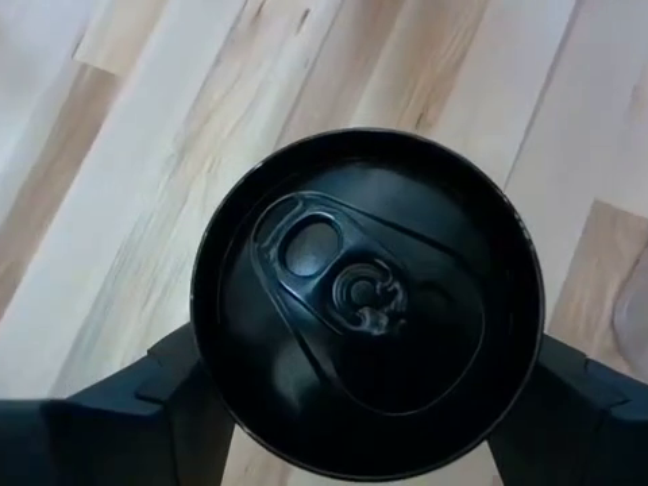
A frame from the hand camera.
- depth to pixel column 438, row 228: 3.2 inches
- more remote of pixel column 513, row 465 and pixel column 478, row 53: pixel column 478, row 53
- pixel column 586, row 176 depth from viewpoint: 8.9 inches
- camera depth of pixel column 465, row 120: 9.2 inches
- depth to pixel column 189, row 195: 9.3 inches
